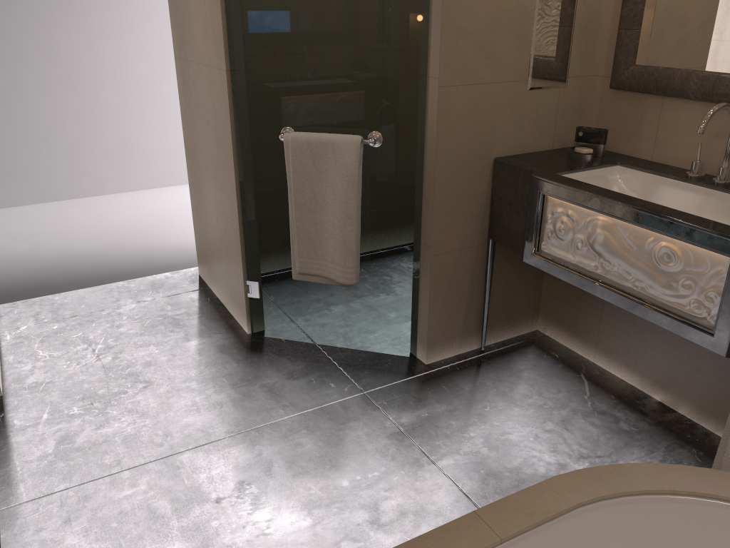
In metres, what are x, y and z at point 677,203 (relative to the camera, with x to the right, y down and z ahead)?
(1.08, -0.24, 2.19)

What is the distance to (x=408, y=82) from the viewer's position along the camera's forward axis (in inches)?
212

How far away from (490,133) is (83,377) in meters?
1.90

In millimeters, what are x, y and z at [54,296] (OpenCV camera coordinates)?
(-1618, 117, 3294)

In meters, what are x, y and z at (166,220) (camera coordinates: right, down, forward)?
(-1.40, -0.38, 4.46)

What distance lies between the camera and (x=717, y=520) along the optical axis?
1228 millimetres

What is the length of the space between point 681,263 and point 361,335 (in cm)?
357

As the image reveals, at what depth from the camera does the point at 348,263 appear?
8.17 ft

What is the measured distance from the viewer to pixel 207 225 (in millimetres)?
3173

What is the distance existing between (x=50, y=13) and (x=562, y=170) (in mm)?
3911

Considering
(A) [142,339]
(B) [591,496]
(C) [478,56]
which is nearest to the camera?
(B) [591,496]

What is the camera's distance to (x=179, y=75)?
3089mm

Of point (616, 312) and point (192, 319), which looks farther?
point (192, 319)

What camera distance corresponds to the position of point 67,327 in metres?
2.98

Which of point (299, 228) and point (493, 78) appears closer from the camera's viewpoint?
point (493, 78)

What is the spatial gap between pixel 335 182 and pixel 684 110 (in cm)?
129

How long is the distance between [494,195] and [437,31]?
26.3 inches

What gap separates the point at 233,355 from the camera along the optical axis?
2.74 metres

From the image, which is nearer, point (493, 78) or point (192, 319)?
point (493, 78)

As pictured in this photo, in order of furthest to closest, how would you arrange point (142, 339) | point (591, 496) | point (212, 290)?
point (212, 290), point (142, 339), point (591, 496)

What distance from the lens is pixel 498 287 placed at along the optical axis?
2.73 meters

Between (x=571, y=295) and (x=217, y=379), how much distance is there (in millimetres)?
1538

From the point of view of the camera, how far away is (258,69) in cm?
555
